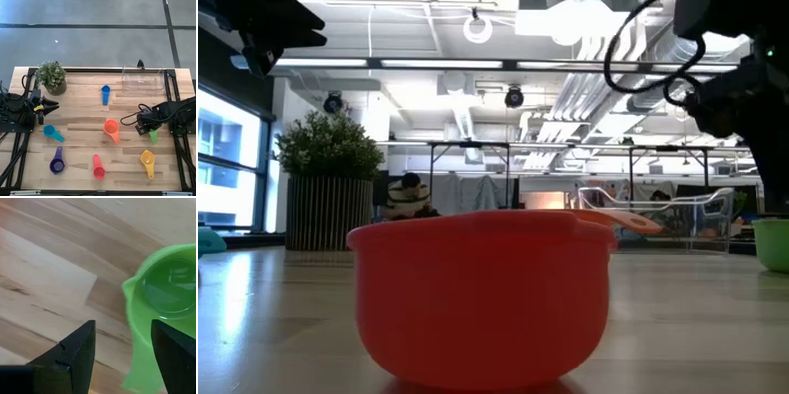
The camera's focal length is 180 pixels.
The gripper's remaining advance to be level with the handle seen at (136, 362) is 0.7in.
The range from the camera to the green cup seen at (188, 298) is 6.5in.
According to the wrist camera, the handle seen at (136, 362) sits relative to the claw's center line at 1.6in down.
